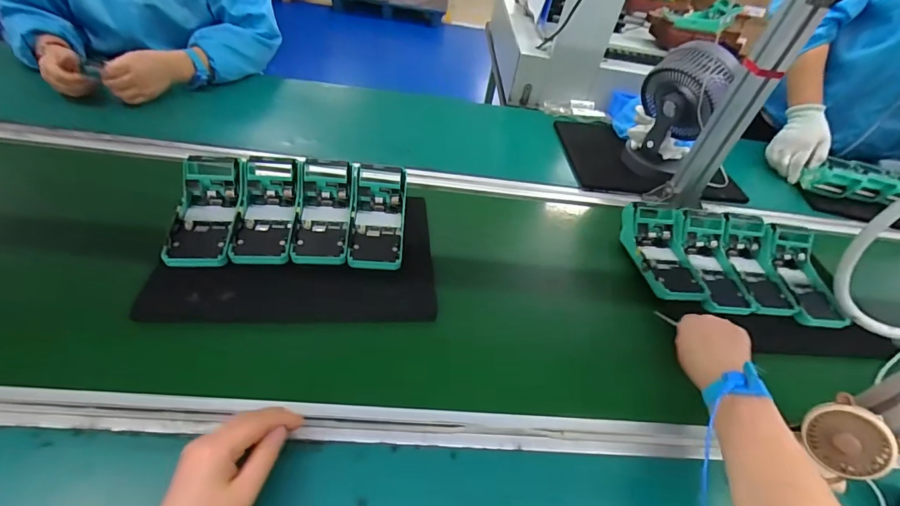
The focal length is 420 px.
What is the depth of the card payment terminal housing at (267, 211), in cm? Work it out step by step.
Opposite edges: (274, 157), (257, 264)
True size ≈ 15.7 cm
Size in pixels = √((274 - 257)² + (264 - 157)²) = 108 px
Distance from the camera = focal length · true size / size in pixels = 420 · 15.7 / 108 = 61.1 cm
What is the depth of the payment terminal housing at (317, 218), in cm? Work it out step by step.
Opposite edges: (327, 160), (316, 264)
True size ≈ 15.5 cm
Size in pixels = √((327 - 316)² + (264 - 160)²) = 105 px
Distance from the camera = focal length · true size / size in pixels = 420 · 15.5 / 105 = 62.0 cm
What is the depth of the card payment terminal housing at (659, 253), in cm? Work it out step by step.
Opposite edges: (643, 203), (673, 300)
True size ≈ 15.8 cm
Size in pixels = √((673 - 643)² + (300 - 203)²) = 102 px
Distance from the camera = focal length · true size / size in pixels = 420 · 15.8 / 102 = 65.1 cm
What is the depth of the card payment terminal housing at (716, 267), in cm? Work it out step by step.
Opposite edges: (696, 211), (729, 314)
True size ≈ 16.9 cm
Size in pixels = √((729 - 696)² + (314 - 211)²) = 108 px
Distance from the camera = focal length · true size / size in pixels = 420 · 16.9 / 108 = 65.7 cm
